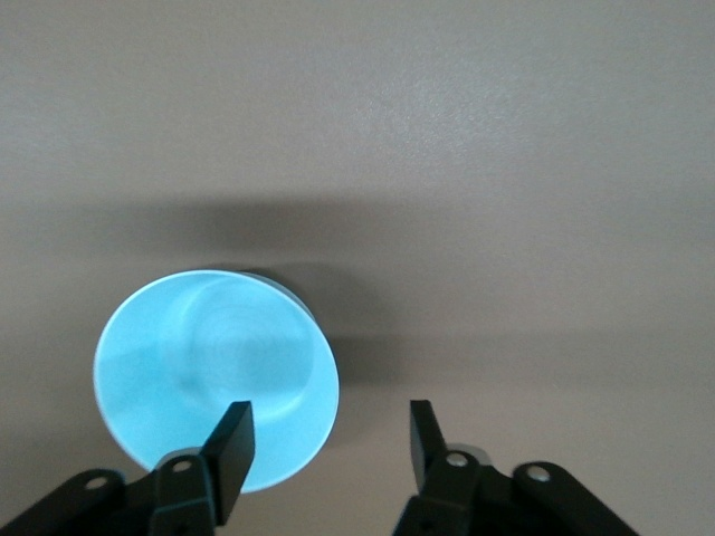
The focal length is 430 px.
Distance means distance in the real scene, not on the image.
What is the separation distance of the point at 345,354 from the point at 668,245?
0.648ft

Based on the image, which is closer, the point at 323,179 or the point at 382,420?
the point at 323,179

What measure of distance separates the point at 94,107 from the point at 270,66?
98mm

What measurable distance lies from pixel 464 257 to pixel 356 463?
5.88 inches

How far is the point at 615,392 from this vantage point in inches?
10.48

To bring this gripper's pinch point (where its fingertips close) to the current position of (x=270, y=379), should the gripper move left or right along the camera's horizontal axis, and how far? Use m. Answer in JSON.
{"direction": "left", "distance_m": 0.043}

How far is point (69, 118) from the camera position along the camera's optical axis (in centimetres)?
23.2

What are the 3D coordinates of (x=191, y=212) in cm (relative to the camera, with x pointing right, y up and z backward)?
(-9.5, 3.2, -24.3)

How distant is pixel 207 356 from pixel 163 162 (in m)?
0.115

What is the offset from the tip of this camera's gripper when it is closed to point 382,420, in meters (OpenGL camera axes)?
(0.025, -0.035, -0.108)

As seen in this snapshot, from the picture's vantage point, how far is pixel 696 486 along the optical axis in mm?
280

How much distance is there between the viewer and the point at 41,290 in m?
0.253

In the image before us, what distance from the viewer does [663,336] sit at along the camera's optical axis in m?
0.258

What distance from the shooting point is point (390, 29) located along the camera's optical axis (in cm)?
22.1

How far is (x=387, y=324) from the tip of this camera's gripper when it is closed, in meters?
0.102

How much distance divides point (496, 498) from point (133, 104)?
0.246 meters

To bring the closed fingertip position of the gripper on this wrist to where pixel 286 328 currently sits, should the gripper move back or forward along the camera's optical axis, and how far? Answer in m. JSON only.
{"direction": "forward", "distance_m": 0.092}

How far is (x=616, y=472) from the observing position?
279 mm

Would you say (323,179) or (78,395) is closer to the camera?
(323,179)

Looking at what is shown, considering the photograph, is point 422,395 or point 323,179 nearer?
point 323,179

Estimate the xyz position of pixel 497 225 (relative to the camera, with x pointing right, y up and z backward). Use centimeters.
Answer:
(7.7, 2.5, -24.4)

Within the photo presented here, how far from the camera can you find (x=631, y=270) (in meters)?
0.249

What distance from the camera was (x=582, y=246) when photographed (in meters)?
0.246

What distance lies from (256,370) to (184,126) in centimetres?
14.5

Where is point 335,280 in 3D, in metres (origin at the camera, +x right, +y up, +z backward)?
(-0.014, -0.006, -0.252)
